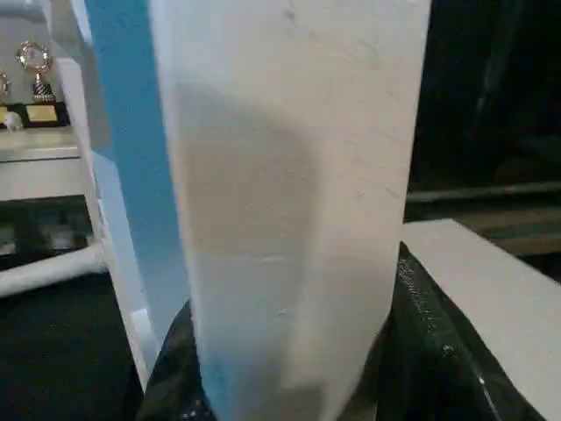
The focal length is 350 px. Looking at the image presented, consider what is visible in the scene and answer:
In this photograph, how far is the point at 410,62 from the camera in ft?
0.193

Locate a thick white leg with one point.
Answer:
(289, 174)

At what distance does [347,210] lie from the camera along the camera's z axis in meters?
0.066

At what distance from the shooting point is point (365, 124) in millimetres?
61

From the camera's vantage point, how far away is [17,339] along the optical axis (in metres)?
0.451

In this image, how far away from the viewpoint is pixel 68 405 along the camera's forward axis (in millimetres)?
358
